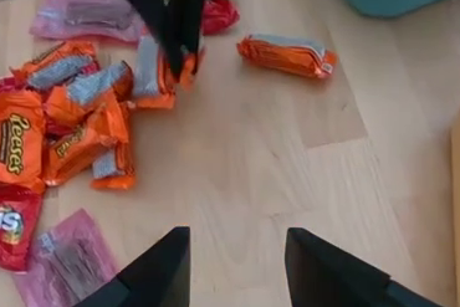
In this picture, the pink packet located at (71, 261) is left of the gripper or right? Left
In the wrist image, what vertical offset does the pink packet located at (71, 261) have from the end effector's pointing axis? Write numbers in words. Down four inches
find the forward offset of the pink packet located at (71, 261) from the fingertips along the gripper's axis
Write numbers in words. Five inches
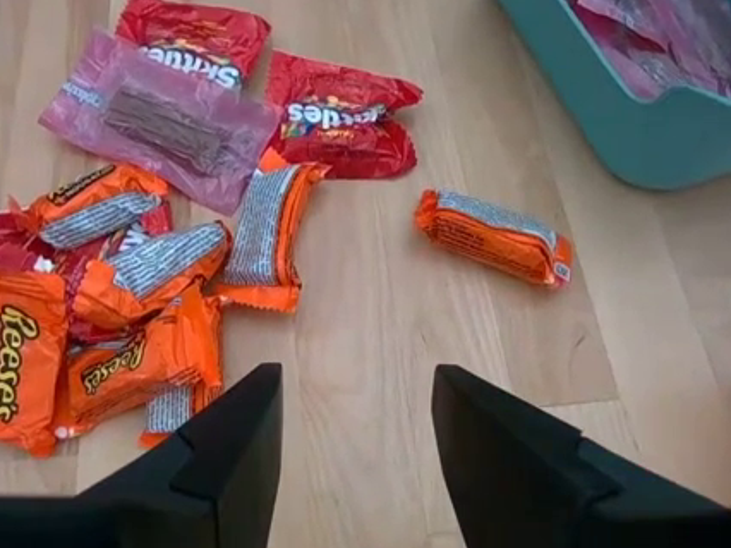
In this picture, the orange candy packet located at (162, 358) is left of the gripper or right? Left
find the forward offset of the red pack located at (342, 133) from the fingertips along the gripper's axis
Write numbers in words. Seven inches
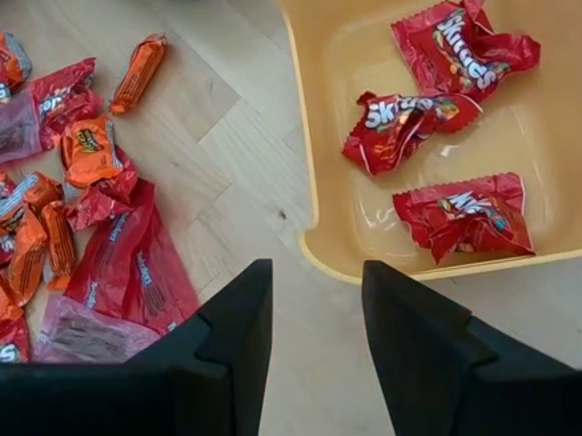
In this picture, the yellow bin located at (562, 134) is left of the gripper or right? Right
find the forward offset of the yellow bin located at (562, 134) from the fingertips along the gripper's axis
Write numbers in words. Five inches
